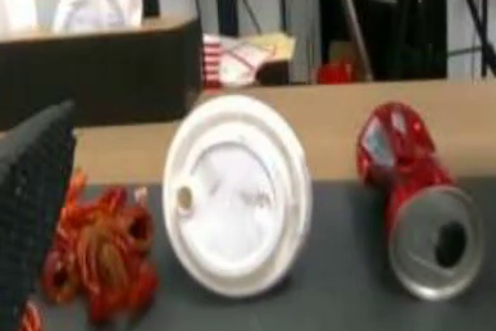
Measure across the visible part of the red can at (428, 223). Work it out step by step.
Real size: about 12.5 cm
Edges: (386, 105), (454, 295)
Size in the image = sqrt((454 - 386)^2 + (295 - 105)^2) = 202 px
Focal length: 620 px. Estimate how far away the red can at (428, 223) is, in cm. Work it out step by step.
Distance = focal length * real size / size in the image = 620 * 12.5 / 202 = 38.4 cm
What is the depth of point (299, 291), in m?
0.375
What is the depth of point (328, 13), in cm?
273.6
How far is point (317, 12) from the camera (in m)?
2.612
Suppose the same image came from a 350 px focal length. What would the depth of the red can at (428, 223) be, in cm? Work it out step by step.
Distance = focal length * real size / size in the image = 350 * 12.5 / 202 = 21.7 cm
